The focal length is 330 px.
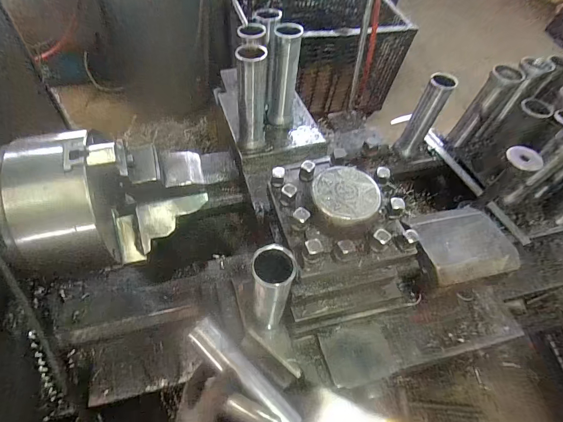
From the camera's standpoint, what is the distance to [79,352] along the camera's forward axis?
0.528m

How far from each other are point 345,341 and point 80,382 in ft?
1.454

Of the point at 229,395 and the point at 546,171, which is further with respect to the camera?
the point at 546,171

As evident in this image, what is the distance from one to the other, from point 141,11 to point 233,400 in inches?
93.03

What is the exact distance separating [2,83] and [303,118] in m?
0.593

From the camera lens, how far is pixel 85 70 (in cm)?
205.7

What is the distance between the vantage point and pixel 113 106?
6.555ft

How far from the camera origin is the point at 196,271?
0.586 metres

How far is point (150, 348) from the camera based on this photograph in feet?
1.825

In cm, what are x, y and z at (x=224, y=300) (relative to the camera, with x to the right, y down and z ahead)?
(-9.8, 14.8, 53.5)

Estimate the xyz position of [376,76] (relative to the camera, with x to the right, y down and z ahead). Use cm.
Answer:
(50.1, -73.0, 183.8)

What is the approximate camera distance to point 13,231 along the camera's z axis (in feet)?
1.169

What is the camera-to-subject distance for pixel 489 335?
0.547 m

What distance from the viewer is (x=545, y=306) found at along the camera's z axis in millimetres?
973

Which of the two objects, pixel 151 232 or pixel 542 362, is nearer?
pixel 151 232

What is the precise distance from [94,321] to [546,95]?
977 mm

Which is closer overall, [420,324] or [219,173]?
[420,324]

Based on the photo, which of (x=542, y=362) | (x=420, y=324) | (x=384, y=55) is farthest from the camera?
(x=384, y=55)

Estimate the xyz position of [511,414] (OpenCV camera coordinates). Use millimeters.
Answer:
(858, 772, 1344)

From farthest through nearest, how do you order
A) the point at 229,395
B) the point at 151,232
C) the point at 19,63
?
the point at 19,63, the point at 151,232, the point at 229,395

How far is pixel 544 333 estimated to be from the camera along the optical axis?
127.4cm

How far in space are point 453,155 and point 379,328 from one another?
0.505 metres

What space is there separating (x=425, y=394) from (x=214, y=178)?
1.170 meters
